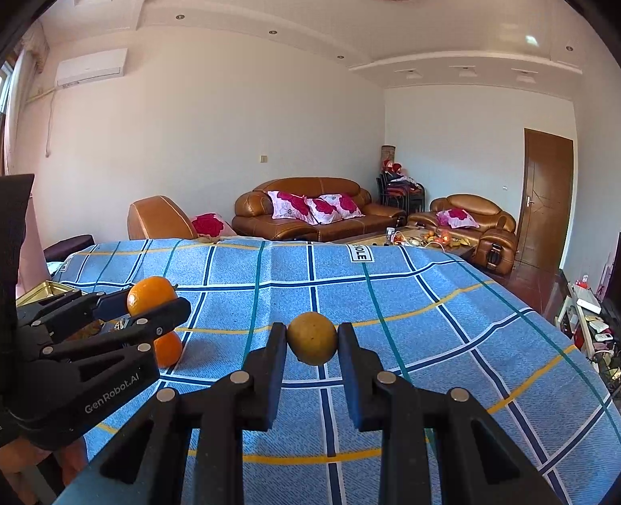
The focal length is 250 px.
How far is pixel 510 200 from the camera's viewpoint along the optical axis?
2.73m

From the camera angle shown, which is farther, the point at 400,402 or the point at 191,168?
the point at 191,168

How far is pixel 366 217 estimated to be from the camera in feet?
9.69

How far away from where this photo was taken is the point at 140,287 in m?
0.14

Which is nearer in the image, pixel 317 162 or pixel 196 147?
pixel 196 147

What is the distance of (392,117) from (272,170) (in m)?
2.64

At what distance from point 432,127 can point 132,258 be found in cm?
439.2

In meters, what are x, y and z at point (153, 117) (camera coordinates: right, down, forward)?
(-1.554, -1.375, 1.826)

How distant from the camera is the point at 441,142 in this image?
10.971 ft

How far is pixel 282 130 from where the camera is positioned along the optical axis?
2.83 metres

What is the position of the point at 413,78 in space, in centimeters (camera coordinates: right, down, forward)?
(172.1, -295.9, 310.9)

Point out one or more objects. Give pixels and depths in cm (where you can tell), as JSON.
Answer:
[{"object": "white wall-mounted air conditioner", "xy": [91, 67]}, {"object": "matching leather armchair", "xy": [477, 215], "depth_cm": 275.6}, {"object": "brown wooden door", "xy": [545, 198]}, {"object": "brown leather three-seat sofa", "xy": [318, 208], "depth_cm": 260.1}]

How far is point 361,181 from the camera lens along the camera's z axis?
3944mm

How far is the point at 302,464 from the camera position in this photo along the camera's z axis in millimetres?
122

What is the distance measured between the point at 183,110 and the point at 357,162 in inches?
107.78

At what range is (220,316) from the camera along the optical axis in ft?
0.94

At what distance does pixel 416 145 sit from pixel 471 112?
47.60 inches

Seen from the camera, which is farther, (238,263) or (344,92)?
(344,92)
